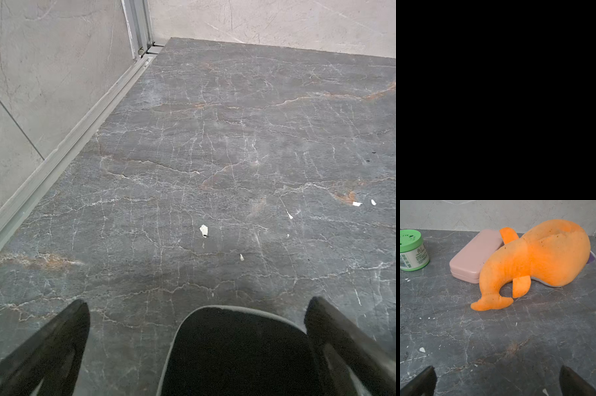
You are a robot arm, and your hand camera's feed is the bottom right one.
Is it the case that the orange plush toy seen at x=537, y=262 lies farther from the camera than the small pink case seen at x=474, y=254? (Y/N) N
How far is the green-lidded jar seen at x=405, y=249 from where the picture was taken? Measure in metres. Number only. 0.230
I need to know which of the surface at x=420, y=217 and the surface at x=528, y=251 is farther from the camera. surface at x=420, y=217
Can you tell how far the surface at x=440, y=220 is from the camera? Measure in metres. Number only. 0.378
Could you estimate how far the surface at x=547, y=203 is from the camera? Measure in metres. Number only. 0.347
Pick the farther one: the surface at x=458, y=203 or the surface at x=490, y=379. surface at x=458, y=203
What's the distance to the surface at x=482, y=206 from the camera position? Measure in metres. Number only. 0.356
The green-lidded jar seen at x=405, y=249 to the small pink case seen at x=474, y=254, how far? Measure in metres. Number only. 0.121
